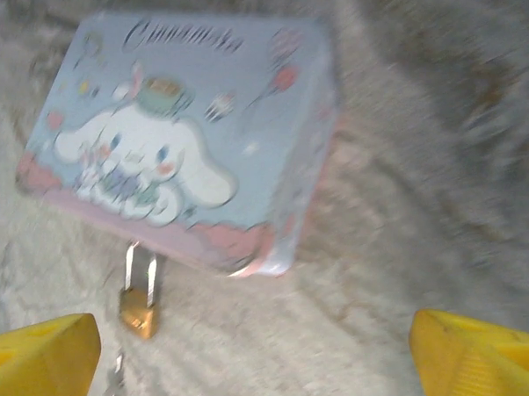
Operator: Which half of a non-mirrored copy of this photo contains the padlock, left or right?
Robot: left
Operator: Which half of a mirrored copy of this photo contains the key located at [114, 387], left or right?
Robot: right
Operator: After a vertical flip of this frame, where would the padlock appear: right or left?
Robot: left
